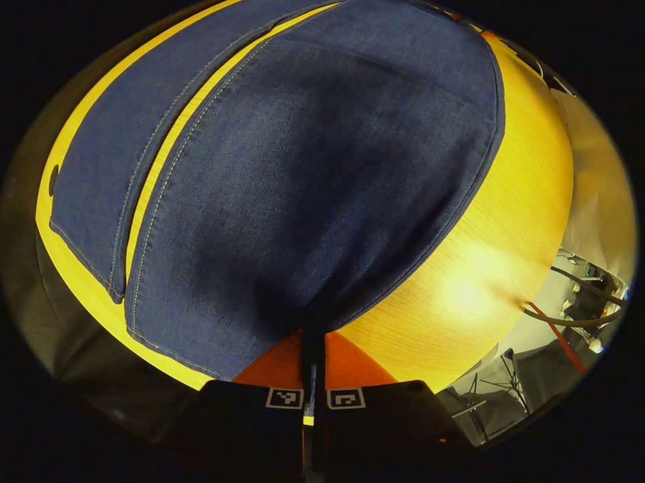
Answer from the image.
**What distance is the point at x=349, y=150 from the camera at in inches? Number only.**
4.5

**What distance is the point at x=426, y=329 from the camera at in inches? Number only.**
5.6

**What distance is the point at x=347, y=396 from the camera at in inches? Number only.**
2.4

